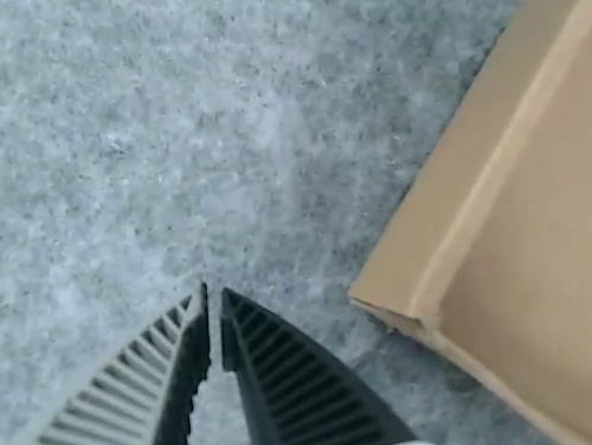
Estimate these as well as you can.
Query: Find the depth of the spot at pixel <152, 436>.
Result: ~81 mm
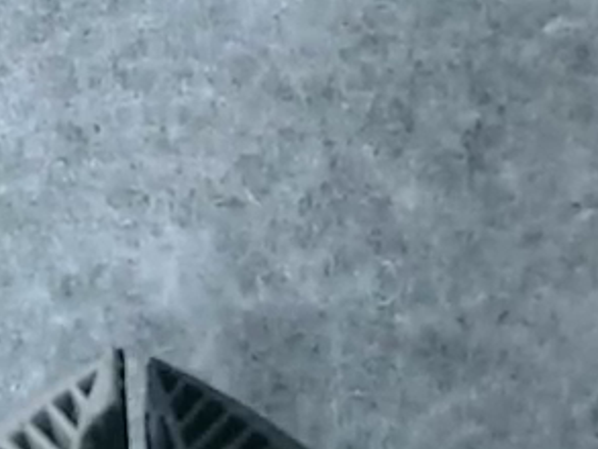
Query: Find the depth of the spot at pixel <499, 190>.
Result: ~172 mm
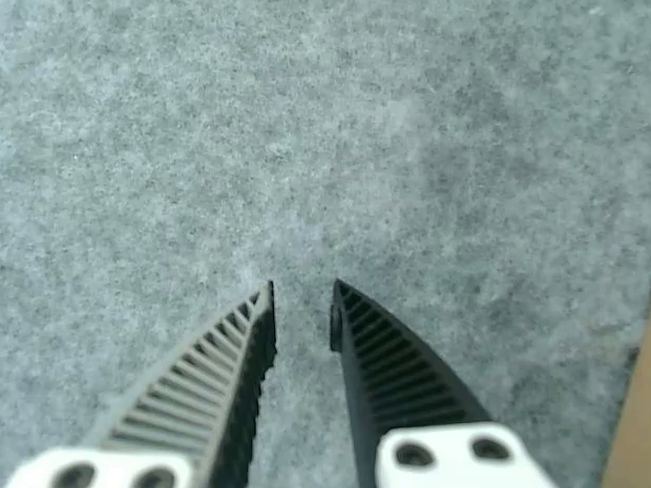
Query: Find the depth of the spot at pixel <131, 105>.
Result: ~161 mm
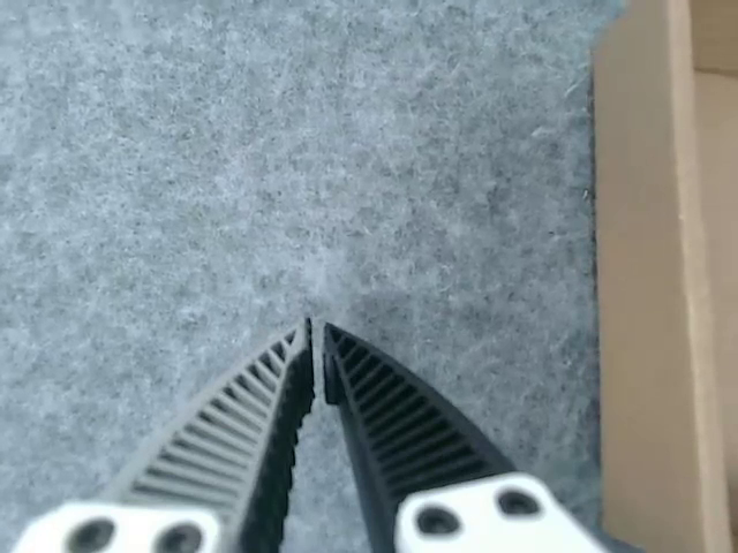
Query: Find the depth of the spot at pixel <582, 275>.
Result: ~166 mm
